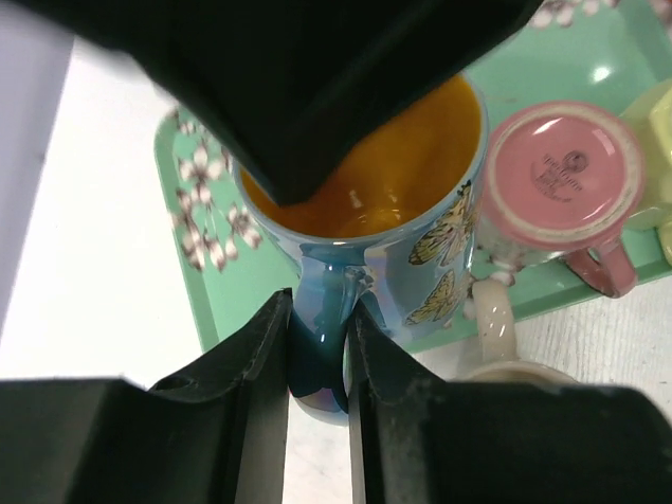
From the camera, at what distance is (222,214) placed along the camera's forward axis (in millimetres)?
416

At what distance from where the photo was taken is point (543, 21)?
1.148 ft

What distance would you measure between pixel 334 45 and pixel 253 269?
13.40 inches

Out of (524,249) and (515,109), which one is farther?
(515,109)

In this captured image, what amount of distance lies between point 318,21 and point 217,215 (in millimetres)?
369

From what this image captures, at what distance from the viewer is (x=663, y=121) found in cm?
22.1

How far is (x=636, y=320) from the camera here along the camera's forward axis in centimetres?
31.1

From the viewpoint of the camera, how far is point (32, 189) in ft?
1.670

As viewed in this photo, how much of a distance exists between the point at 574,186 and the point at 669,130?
2.16 inches

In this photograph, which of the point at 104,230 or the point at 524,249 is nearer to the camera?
the point at 524,249

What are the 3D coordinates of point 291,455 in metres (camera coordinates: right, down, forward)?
(-0.007, 0.034, 0.069)

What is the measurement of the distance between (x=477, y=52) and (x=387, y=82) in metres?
0.018

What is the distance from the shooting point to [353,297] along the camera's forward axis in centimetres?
12.2

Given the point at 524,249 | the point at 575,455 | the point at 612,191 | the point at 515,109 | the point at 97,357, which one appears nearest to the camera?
the point at 575,455

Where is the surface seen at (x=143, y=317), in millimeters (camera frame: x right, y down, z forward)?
(-203, 69, 434)

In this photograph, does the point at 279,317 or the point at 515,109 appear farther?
the point at 515,109

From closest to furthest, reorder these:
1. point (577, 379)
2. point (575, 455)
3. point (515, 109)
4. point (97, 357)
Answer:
point (575, 455) → point (577, 379) → point (515, 109) → point (97, 357)

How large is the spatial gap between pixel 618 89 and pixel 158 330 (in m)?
0.469

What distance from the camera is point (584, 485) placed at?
0.030 meters

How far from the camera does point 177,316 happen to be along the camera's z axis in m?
0.423

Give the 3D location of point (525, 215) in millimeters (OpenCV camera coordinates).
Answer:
(104, -20, 229)

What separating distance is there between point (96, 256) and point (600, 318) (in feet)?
1.621

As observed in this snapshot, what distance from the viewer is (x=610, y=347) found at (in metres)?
0.314
